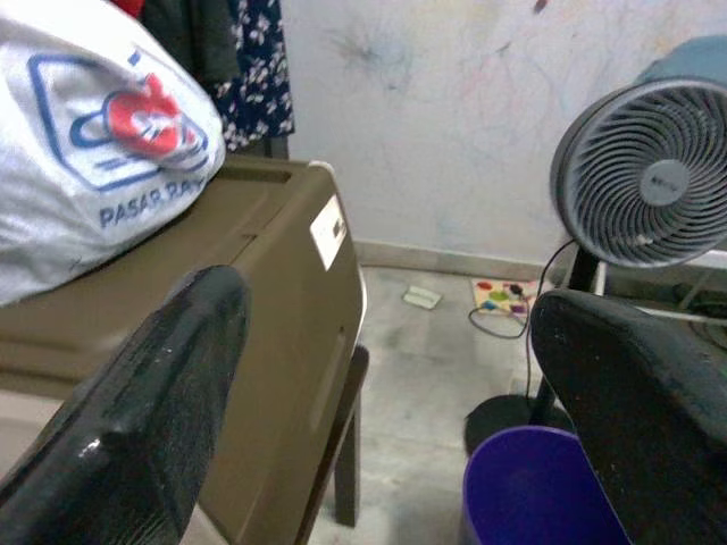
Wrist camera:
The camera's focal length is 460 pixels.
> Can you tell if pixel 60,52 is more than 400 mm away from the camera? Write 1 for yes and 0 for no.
0
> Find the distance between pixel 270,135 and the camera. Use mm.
approx. 1270 mm
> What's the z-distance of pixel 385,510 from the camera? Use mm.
approx. 934 mm
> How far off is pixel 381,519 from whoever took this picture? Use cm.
approx. 91.8 cm
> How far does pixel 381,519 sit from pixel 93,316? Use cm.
approx. 80.1 cm
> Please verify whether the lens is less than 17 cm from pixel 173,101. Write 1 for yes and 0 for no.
0
